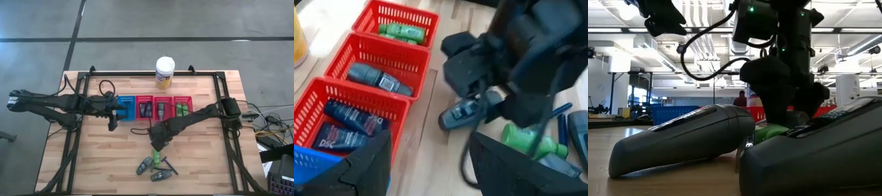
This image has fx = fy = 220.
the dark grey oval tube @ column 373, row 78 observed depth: 35.1 cm
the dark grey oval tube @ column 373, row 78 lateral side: Left
